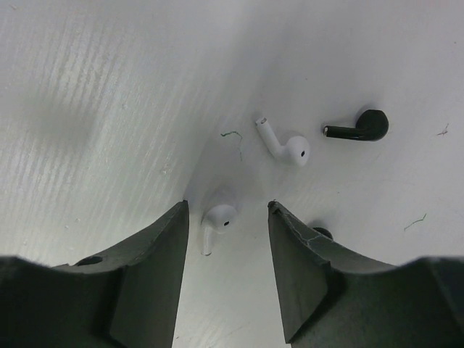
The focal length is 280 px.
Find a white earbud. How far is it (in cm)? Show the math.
Location: (293, 154)
Edge pixels: (258, 131), (308, 156)
Apparent size = sqrt((308 - 258)**2 + (156 - 131)**2) = 56 px
Real size ~ 2.8 cm
Distance = focal length * real size / apparent size = 280 * 2.8 / 56 = 14.0 cm
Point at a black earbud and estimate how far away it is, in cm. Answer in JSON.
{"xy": [371, 128], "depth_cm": 14.3}
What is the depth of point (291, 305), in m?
0.09
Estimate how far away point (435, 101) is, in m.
0.15
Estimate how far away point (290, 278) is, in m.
0.09
